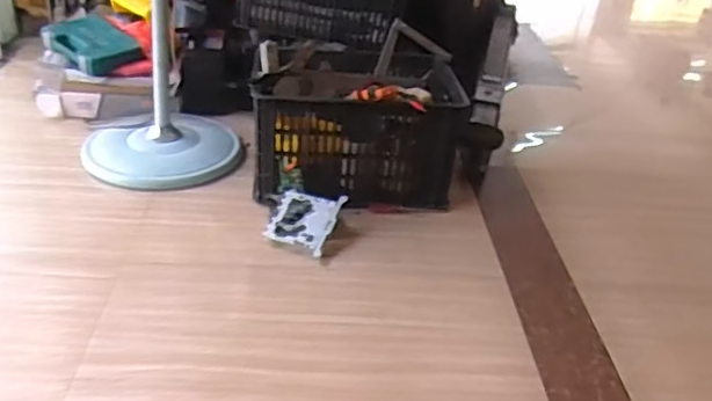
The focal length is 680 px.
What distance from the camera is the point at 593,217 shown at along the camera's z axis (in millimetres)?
1695

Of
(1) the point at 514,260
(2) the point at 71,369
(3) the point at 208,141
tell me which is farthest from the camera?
(3) the point at 208,141

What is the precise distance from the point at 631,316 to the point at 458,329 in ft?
1.307

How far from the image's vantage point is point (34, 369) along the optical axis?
3.818 feet

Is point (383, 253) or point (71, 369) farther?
point (383, 253)

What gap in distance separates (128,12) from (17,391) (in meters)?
1.321

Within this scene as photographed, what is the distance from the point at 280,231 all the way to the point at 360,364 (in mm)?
424

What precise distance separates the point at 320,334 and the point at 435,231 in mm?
479

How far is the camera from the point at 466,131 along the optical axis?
1863mm

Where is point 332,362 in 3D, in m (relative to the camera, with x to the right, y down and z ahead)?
(-0.042, 0.287, 1.200)

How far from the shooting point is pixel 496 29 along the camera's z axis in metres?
2.520

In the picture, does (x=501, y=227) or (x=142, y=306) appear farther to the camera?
(x=501, y=227)

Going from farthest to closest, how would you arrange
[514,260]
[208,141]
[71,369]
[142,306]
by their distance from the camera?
[208,141] > [514,260] > [142,306] > [71,369]

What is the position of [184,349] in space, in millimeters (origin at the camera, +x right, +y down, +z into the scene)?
(-307, 267, 1213)

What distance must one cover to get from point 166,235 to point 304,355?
1.677ft

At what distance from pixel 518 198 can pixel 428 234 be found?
286mm

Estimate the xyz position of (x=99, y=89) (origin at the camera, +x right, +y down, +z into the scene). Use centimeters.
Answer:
(-73.9, -31.9, 194.7)

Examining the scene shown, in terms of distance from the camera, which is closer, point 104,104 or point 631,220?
point 631,220

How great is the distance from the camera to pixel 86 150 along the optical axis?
1781mm

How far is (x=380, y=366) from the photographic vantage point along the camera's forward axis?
119.6cm

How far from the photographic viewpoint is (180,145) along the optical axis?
6.005 feet

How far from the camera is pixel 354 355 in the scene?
121.5cm

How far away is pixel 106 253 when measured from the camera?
1469 millimetres
